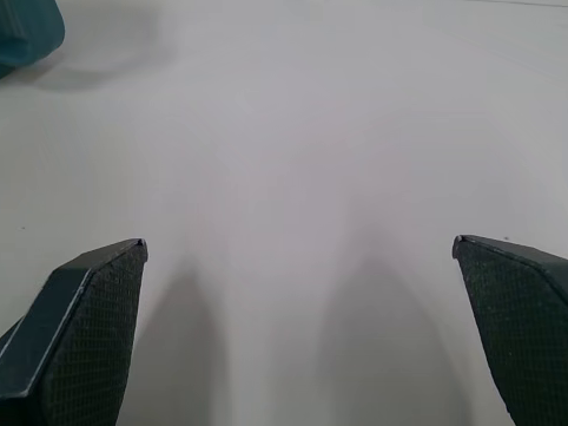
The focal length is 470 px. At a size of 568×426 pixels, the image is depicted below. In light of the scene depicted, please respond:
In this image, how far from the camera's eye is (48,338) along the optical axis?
0.059 m

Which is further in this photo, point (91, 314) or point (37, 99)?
point (37, 99)

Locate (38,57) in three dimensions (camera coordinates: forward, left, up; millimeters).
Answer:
(165, 90, 57)

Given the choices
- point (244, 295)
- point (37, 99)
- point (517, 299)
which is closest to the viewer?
point (517, 299)

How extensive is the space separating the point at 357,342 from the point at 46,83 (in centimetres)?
14.8

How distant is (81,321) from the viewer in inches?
2.54

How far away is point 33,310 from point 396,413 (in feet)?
0.248

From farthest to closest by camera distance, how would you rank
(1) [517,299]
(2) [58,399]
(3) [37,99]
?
(3) [37,99] > (1) [517,299] > (2) [58,399]

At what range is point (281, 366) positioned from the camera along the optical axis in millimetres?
104

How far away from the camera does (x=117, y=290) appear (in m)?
0.078

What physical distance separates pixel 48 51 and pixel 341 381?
0.154 metres

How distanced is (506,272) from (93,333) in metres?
0.070

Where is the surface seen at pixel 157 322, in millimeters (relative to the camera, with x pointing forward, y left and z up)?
(109, 30, -26)

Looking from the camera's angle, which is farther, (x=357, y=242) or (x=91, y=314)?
(x=357, y=242)

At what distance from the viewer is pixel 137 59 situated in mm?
185

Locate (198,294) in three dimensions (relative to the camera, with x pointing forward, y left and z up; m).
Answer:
(0.115, 0.022, -0.021)

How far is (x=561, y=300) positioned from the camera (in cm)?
6.9

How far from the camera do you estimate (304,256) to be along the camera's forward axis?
0.126m

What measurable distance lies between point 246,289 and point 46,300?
59mm

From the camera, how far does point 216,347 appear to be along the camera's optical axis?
0.347ft

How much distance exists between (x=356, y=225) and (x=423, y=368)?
0.044 metres

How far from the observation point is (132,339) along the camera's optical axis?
8.4cm

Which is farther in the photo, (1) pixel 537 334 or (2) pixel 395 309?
(2) pixel 395 309
